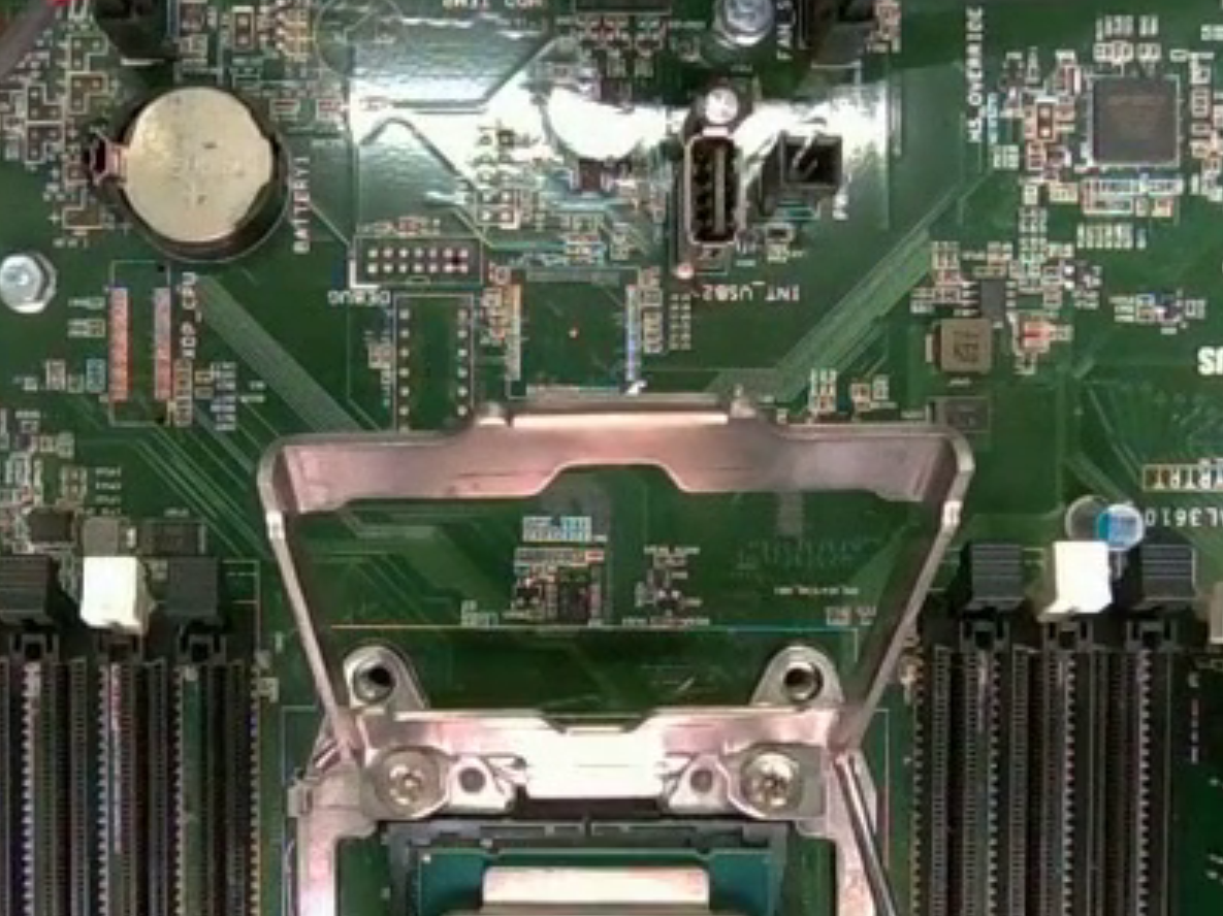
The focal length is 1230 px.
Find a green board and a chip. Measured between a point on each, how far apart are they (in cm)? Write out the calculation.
Green board: pixel (1181, 366), depth ~ 16.1 cm
Chip: pixel (1137, 134), depth ~ 16.0 cm
Gap in the image plane ~ 3.1 cm
Depth gap = 16.1 - 16.0 = 0.1 cm
Distance = sqrt(gap in the image plane**2 + depth gap**2) = sqrt(3.1**2 + 0.1**2) = 3.1 cm
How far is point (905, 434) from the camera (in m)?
0.16
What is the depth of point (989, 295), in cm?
16.0
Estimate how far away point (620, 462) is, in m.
0.16
